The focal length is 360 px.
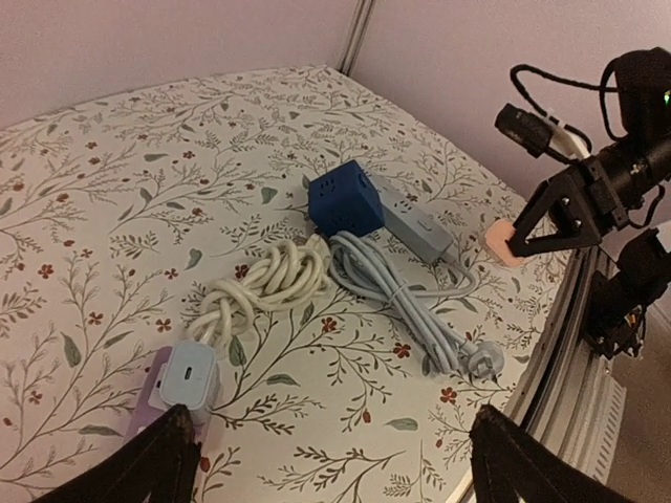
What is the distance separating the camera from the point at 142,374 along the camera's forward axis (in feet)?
0.782

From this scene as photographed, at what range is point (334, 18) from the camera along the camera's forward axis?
726 mm

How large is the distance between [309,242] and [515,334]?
26.4 centimetres

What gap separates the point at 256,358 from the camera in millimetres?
280

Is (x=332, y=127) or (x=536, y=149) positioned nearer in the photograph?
(x=536, y=149)

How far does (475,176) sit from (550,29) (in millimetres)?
337

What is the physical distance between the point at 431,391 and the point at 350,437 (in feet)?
0.300

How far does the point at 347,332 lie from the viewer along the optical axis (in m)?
0.322

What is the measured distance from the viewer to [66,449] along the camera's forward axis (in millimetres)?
178

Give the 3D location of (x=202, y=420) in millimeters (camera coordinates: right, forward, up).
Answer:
(-82, 197, -110)

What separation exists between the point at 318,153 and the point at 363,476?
0.423 m

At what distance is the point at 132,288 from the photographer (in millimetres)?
285

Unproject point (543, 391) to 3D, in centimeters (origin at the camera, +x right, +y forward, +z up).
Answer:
(23.7, 33.1, -16.3)

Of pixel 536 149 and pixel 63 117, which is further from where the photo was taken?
pixel 63 117

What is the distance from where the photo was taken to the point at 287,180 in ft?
1.475

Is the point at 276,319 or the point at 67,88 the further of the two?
the point at 67,88

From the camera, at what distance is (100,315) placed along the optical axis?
257 millimetres

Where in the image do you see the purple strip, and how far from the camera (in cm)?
(147,393), 20.5 cm
